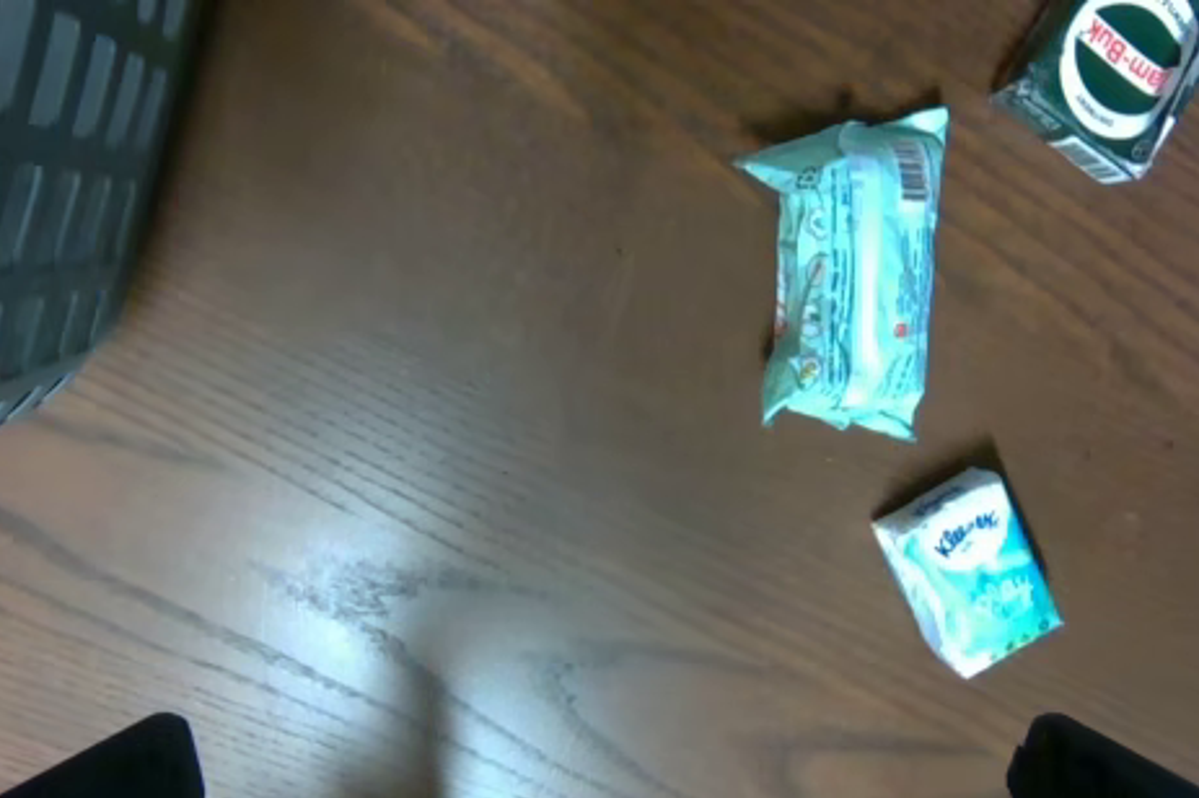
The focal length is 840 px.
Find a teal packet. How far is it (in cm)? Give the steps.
Pixel: (855, 177)
Endpoints: (819, 419), (844, 124)
Span in pixels = sqrt((844 - 819)**2 + (419 - 124)**2) = 296 px
Physical span ~ 10.8 cm
Depth = focal length * physical span / span in pixels = 840 * 10.8 / 296 = 30.6 cm
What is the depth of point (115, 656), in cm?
35.4
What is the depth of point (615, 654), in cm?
37.1
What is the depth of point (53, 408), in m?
0.329
